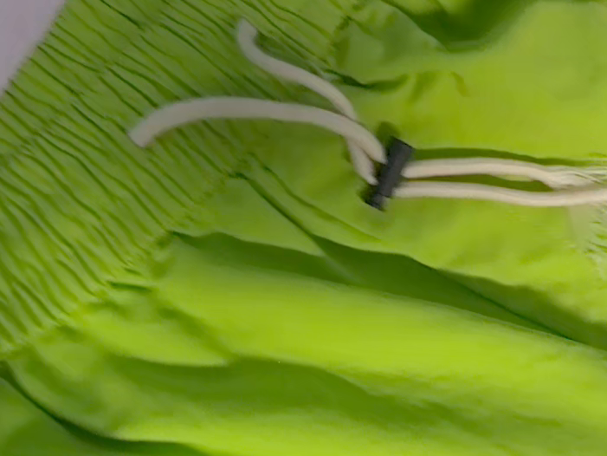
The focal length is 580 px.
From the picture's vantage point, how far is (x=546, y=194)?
0.688 ft

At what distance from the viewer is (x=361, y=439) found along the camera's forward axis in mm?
194

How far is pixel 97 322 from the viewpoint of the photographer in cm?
20.3

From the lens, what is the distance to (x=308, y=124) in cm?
20.8

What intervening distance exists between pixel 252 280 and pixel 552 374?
114mm

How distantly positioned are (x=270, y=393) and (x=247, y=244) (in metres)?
0.048

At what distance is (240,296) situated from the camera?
0.661ft

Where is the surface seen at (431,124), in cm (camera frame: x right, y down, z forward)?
(4.8, -3.4, 21.2)

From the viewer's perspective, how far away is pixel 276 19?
8.33 inches

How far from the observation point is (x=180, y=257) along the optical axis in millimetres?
205

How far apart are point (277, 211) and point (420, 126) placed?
59 mm

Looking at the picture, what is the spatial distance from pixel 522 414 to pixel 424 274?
61 mm

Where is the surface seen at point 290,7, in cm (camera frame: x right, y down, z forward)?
(-0.3, -7.0, 21.2)

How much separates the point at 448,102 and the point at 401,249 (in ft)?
0.175

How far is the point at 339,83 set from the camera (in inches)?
8.31

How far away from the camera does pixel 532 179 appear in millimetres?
214

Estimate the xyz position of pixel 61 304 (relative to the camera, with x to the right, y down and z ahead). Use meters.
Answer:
(-0.075, 0.024, 0.201)

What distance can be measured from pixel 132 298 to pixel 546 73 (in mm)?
166
